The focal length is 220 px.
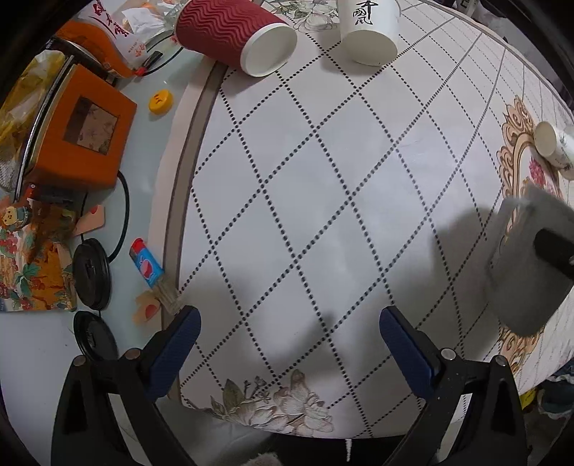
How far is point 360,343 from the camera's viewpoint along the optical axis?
15.3cm

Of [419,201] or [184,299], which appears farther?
[184,299]

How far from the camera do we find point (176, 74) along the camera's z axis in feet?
0.596

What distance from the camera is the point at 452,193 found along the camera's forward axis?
145 millimetres

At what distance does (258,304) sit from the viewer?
0.165 metres

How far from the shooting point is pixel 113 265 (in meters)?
0.189

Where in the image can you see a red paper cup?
(233, 36)

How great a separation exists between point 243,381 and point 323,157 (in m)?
0.201

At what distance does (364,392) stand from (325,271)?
11.7 centimetres

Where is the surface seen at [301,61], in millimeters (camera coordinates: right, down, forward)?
(12, -176, 160)

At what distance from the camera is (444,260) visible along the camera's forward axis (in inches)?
5.74

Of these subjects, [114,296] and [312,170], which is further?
[114,296]

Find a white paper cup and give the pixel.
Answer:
[369,32]

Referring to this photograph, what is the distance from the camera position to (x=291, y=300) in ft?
0.525

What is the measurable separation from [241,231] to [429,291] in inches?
6.19

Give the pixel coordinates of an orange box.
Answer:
(79, 132)

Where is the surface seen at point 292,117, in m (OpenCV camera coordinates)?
(0.003, -0.103, 0.161)

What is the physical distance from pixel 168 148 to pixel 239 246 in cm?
12.3

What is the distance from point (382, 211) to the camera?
15.2cm
